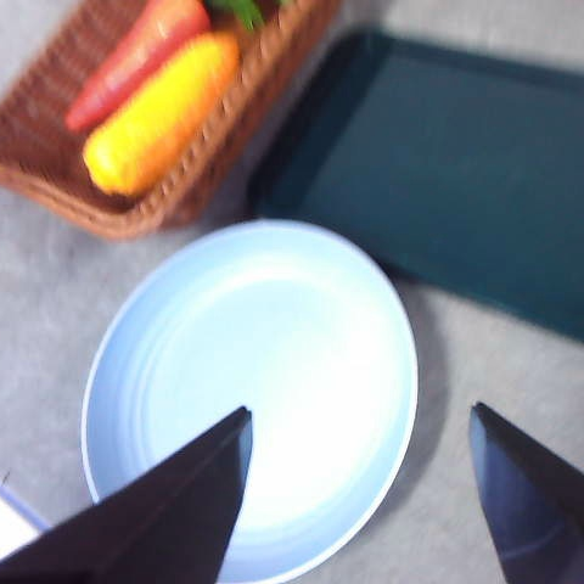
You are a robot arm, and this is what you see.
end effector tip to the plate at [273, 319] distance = 224 millimeters.
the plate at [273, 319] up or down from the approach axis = Down.
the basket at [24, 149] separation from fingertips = 398 millimeters.
